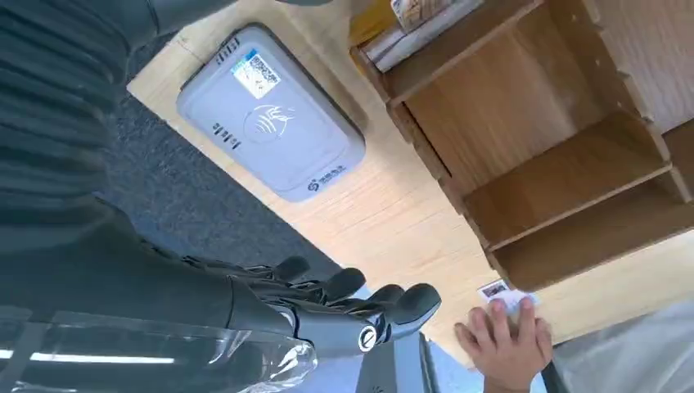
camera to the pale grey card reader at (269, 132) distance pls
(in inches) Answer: 10.3 inches
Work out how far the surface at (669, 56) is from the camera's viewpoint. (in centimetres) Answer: 19.8 centimetres
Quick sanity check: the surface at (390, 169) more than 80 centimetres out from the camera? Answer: no
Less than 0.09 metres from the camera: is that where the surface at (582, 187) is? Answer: no
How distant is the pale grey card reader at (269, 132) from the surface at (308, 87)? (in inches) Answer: 1.8 inches
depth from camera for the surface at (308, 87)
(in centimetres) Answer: 24.4 centimetres
